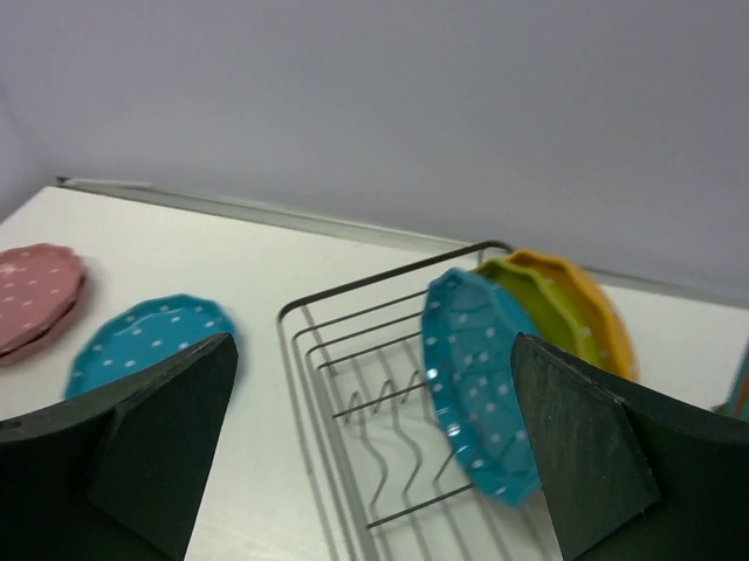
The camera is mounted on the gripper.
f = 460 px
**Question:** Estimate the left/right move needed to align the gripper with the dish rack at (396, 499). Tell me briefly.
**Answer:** From here, 2.4 centimetres right.

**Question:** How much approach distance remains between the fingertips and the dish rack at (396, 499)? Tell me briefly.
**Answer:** About 4.2 centimetres along the axis.

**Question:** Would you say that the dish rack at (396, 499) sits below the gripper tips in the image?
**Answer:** Yes.

